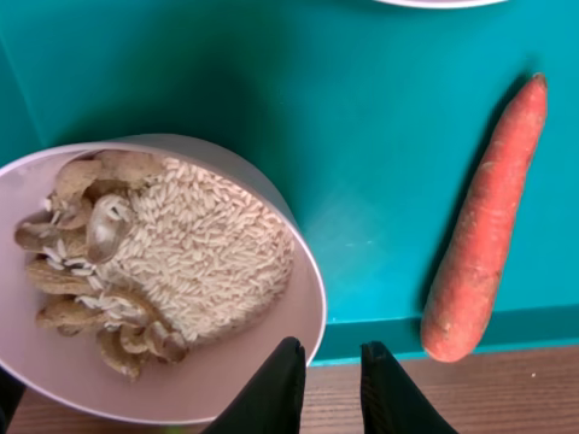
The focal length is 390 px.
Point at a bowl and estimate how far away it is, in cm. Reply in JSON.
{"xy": [181, 393], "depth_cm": 16.3}
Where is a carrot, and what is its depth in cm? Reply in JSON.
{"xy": [462, 293], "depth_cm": 16.7}
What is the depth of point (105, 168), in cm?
13.3
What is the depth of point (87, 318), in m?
0.15
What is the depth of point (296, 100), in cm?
14.8
